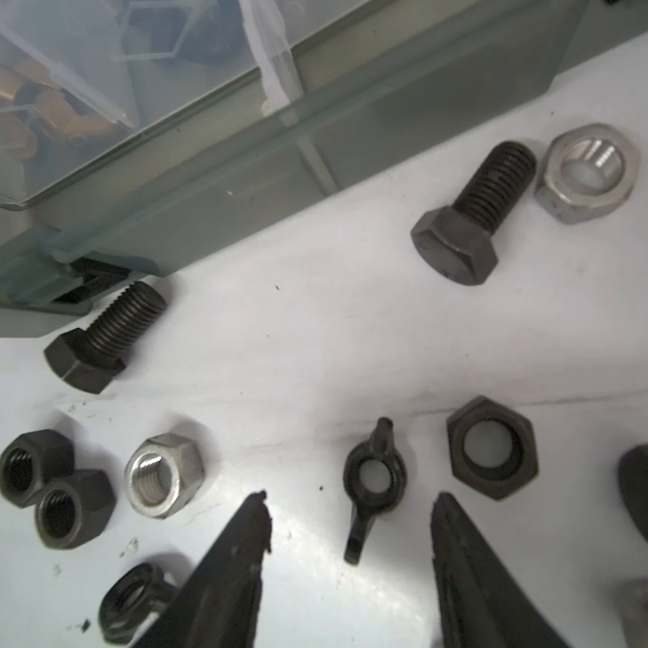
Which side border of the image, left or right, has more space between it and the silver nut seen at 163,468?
right
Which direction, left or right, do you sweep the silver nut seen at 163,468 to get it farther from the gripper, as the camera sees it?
left
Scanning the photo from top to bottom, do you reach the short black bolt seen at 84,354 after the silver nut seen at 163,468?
no
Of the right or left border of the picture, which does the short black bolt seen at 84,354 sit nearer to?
left
